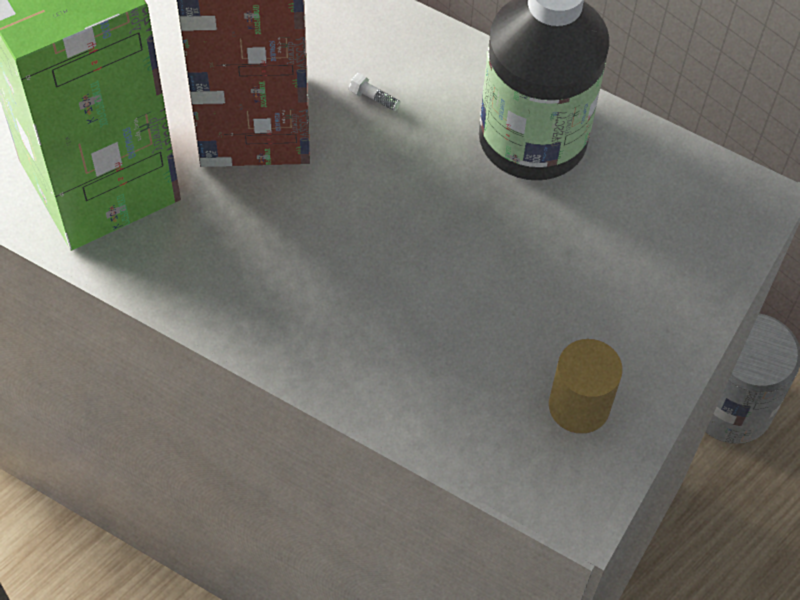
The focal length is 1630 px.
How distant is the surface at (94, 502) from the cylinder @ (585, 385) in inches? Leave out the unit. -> 22
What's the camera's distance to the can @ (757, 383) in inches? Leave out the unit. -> 52
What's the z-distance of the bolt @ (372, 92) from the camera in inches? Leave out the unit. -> 40
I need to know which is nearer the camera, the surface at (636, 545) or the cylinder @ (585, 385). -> cylinder @ (585, 385)
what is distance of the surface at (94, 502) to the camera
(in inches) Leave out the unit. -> 52
